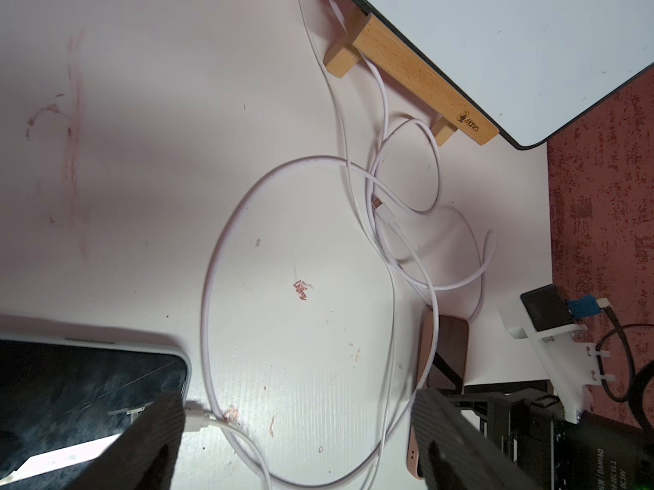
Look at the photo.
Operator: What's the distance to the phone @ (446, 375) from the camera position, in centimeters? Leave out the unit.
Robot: 30.9
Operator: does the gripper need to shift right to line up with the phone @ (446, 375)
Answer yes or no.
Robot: yes
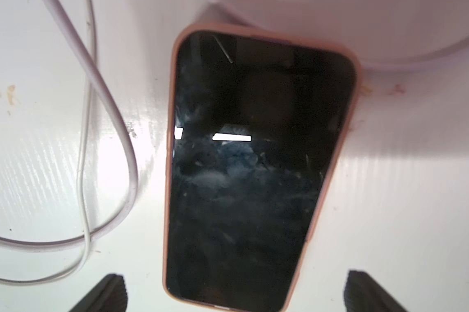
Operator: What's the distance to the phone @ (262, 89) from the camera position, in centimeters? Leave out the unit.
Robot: 11.1
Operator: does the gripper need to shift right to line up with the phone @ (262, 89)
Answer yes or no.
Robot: yes
